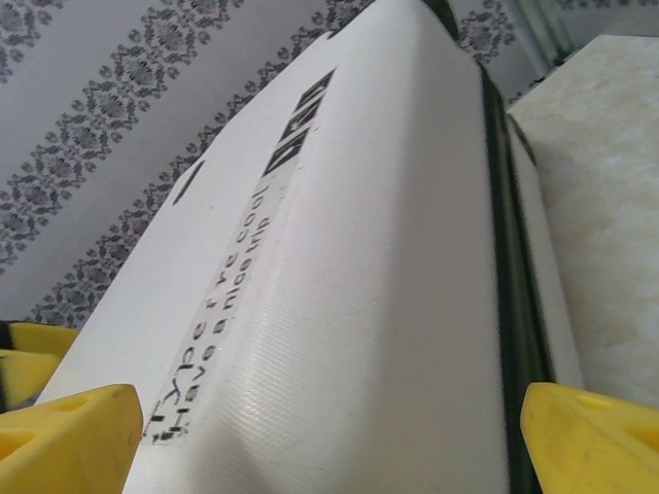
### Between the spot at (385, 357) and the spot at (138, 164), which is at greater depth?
spot at (138, 164)

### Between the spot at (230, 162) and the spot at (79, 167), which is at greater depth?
spot at (79, 167)

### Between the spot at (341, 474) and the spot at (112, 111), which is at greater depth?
spot at (112, 111)

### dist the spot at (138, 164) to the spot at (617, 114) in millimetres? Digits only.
566

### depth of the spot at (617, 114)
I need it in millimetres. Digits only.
369

